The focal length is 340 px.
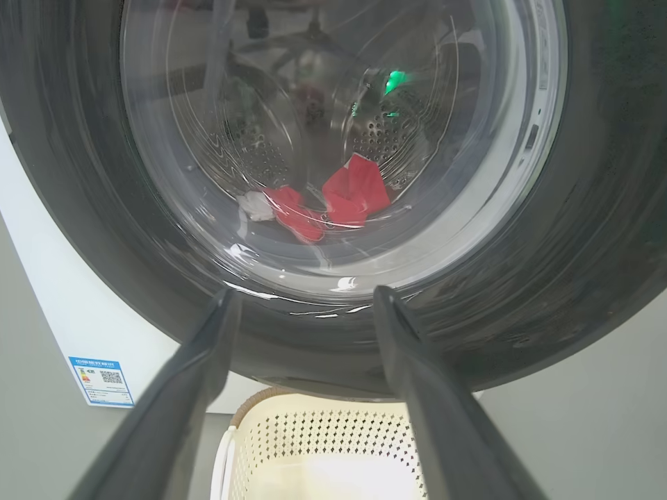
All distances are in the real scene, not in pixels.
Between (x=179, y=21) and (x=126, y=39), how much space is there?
4.4 cm

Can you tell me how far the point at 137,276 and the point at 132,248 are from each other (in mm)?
30

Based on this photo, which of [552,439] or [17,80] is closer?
[17,80]

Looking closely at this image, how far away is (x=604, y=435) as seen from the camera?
1.961ft

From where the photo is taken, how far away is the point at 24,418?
0.458m

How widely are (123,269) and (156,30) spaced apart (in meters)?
0.205

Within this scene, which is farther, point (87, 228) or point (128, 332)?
point (128, 332)

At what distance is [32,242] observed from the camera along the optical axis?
0.313m

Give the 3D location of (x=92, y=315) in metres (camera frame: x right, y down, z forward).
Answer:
(-0.283, 0.078, 0.375)

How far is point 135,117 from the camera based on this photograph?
26.8 centimetres

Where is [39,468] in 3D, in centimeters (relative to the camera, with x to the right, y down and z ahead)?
(-39.4, 29.5, 41.3)

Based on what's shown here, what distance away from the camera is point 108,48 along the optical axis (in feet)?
0.750

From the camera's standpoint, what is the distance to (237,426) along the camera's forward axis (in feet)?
1.233

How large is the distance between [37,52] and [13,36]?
1.5 centimetres

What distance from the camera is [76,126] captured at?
0.795 feet

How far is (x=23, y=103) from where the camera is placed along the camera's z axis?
8.44 inches

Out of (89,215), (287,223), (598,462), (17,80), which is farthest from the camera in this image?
(598,462)

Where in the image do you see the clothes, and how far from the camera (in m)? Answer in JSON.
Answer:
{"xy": [355, 191], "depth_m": 0.393}

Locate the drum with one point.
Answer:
(247, 148)
